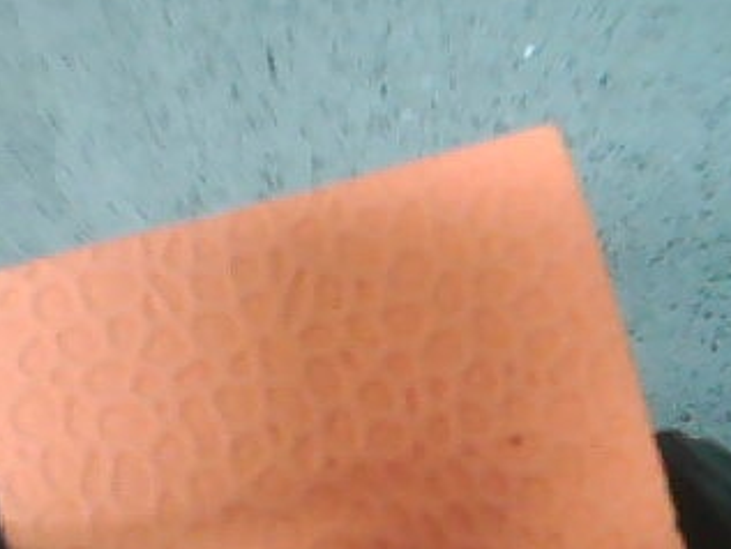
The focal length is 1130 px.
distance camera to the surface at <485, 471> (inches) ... 4
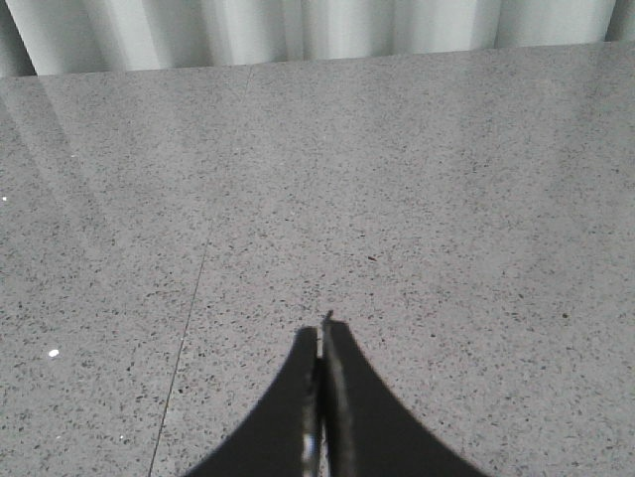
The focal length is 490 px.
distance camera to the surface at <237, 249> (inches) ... 14
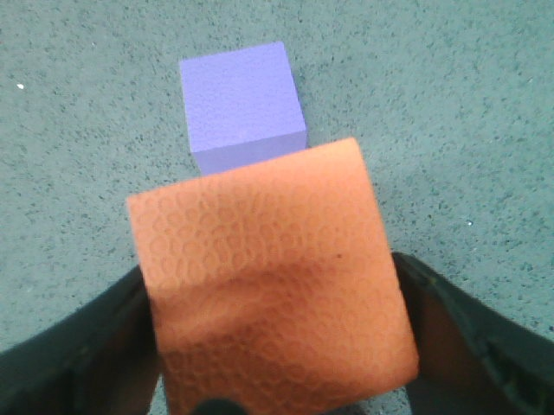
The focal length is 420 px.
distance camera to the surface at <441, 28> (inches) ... 12
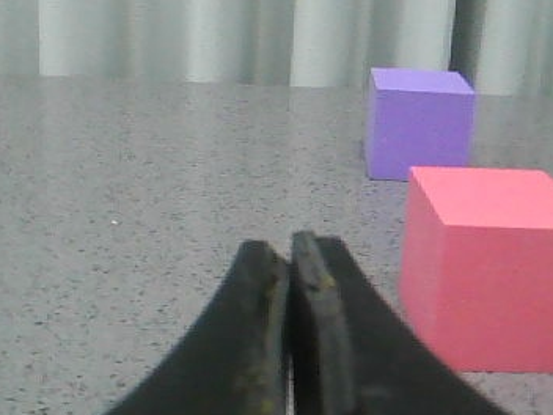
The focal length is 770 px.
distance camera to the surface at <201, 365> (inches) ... 3
